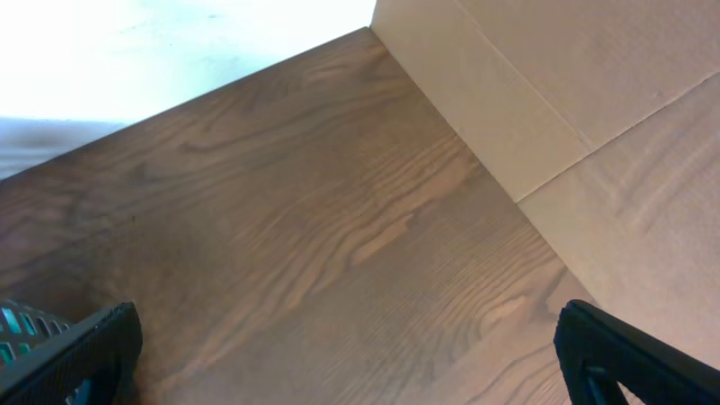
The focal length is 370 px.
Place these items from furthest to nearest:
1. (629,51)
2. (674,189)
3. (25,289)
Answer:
1. (25,289)
2. (674,189)
3. (629,51)

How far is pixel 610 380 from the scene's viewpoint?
0.082 m

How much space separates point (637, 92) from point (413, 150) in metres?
0.300

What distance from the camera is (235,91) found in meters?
0.584

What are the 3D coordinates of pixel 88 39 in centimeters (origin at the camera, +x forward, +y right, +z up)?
(39.7, -29.5, 17.7)

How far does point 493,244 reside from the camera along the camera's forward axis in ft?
1.819

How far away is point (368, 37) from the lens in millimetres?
665

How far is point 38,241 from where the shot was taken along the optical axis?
0.464m

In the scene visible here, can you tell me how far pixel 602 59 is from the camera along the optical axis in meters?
0.372

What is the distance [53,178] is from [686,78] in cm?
73.6

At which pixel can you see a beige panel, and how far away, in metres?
(585, 101), 0.409 metres

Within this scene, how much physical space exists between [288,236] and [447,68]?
0.350 m

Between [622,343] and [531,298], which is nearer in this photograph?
[622,343]

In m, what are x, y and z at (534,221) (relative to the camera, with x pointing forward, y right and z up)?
(0.567, 0.278, -0.032)

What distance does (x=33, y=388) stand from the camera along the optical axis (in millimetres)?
60

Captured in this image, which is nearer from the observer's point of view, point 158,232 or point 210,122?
point 158,232

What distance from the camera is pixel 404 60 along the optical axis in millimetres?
635

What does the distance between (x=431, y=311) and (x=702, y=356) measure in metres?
0.330
